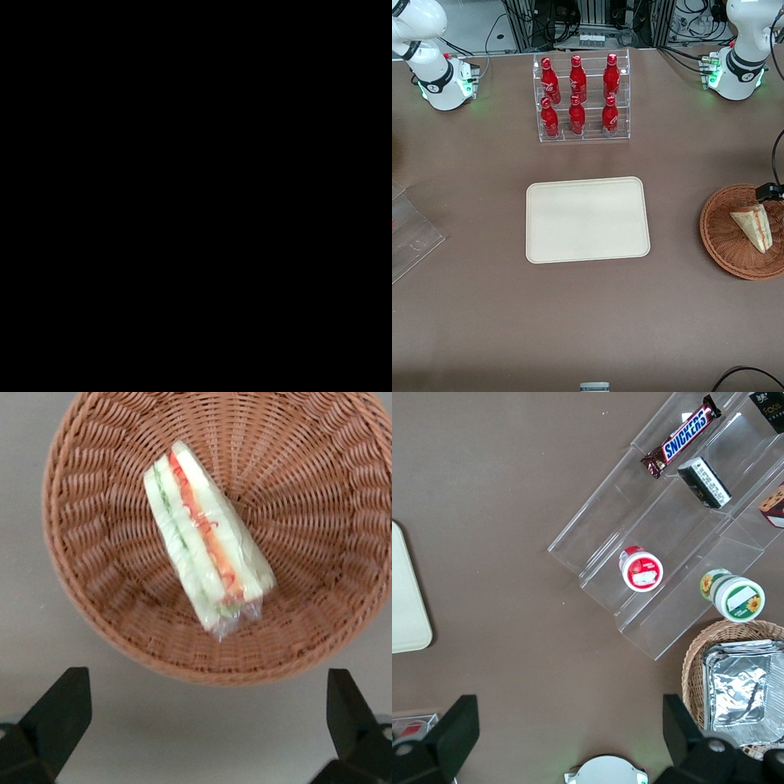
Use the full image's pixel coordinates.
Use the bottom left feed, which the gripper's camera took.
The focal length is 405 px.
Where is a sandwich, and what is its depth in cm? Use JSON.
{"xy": [208, 540], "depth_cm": 27.8}
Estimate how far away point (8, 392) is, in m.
0.344
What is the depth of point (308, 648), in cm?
35.7
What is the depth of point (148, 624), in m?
0.371
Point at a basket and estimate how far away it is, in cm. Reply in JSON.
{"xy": [343, 498], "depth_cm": 35.5}
